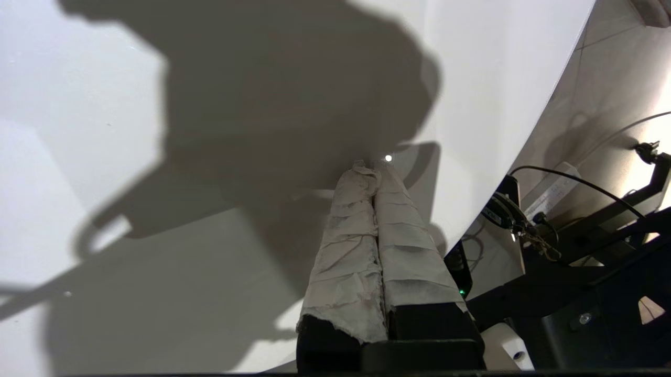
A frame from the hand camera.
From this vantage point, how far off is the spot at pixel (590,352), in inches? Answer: 12 inches
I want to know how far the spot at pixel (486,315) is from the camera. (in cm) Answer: 31 centimetres
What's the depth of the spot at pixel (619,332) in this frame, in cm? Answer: 31 centimetres
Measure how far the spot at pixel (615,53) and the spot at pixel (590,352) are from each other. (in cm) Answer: 73 centimetres
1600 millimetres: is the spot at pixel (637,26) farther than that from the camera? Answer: no
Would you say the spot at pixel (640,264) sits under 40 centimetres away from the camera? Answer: yes
